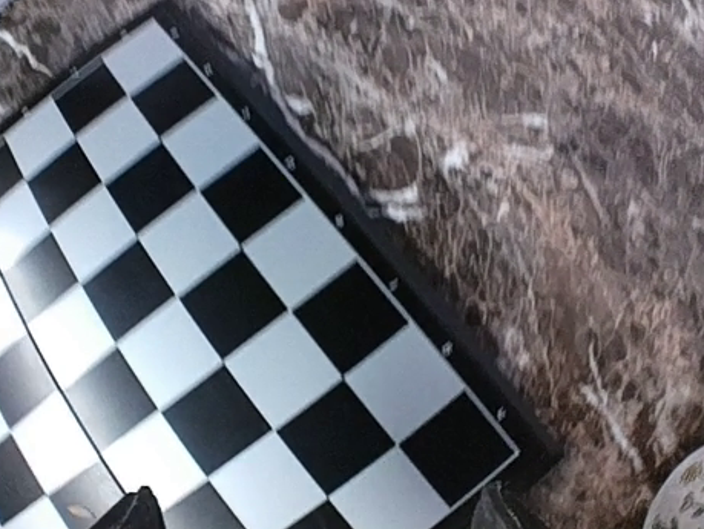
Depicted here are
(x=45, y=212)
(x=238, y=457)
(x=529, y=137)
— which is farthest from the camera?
(x=529, y=137)

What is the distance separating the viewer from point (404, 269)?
0.197 meters

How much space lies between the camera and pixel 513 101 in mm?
233

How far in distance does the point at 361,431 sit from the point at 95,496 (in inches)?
4.23

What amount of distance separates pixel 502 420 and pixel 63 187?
206 millimetres

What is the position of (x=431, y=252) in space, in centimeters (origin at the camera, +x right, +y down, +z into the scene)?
(3.3, -0.5, 21.6)

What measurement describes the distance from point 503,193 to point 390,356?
8.9 cm

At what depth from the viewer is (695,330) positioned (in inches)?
8.10

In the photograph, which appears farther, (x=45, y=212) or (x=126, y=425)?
(x=45, y=212)

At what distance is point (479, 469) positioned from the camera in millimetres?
179

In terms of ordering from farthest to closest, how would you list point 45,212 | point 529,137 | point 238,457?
point 529,137
point 45,212
point 238,457

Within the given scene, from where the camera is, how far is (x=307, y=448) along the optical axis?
18.1cm

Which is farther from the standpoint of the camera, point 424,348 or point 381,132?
point 381,132

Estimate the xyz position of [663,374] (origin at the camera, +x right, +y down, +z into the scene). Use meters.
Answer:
(0.138, 0.048, 0.201)

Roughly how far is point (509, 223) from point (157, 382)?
158 mm

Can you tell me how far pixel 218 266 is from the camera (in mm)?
198

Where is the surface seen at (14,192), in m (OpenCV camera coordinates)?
(-0.156, -0.033, 0.208)

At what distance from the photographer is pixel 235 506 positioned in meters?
0.176

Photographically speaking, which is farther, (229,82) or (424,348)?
(229,82)

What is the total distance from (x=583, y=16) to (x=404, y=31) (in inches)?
4.05

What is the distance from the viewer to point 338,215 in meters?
0.203

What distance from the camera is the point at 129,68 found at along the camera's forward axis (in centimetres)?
22.3

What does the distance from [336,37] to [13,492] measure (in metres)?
0.258
